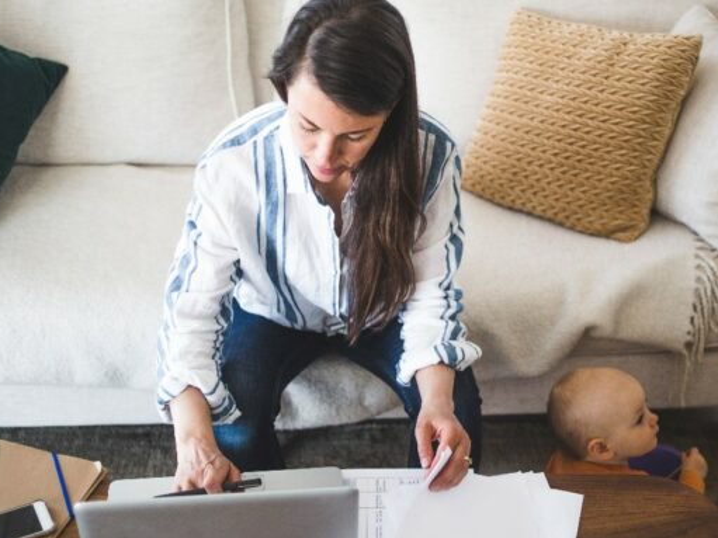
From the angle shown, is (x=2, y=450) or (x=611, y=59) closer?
(x=2, y=450)

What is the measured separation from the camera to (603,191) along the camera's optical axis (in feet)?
5.92

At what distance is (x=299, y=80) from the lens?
3.92 feet

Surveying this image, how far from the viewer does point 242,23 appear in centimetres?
202

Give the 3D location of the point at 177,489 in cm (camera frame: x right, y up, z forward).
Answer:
(-19, -23, 108)

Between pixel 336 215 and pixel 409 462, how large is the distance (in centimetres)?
39

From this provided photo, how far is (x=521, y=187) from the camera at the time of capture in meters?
1.86

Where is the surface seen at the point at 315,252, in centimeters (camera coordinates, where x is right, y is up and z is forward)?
(-6, 2, 144)

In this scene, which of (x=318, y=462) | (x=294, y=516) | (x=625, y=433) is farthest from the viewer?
(x=318, y=462)

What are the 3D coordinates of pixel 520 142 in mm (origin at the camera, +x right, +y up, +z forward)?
(290, 227, 1847)

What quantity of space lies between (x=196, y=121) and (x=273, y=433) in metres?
0.74

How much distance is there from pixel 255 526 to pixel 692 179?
1.10 meters

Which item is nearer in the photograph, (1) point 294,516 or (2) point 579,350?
(1) point 294,516

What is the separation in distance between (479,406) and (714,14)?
3.13 feet

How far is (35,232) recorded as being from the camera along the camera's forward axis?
1.83m

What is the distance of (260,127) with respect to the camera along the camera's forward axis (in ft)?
4.55

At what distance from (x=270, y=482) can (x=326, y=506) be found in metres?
0.07

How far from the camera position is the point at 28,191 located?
6.38ft

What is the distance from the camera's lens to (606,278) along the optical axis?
174 cm

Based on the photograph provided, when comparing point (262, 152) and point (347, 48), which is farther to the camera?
point (262, 152)

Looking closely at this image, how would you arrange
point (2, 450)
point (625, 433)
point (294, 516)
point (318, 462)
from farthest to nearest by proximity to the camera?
point (318, 462) → point (625, 433) → point (2, 450) → point (294, 516)

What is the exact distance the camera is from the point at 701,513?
3.99 feet

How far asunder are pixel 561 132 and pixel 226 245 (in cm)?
71
